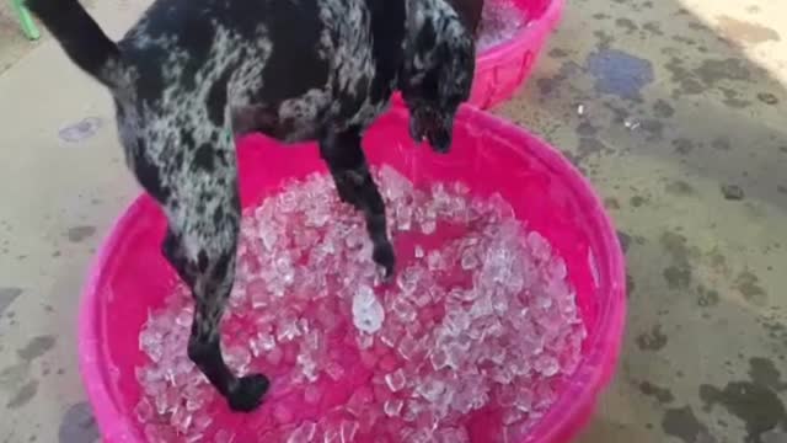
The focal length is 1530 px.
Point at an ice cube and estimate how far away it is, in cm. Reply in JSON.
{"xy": [367, 310], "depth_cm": 241.1}
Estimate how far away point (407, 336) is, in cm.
237.0
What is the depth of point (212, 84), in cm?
186.7
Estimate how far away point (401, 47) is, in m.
2.046
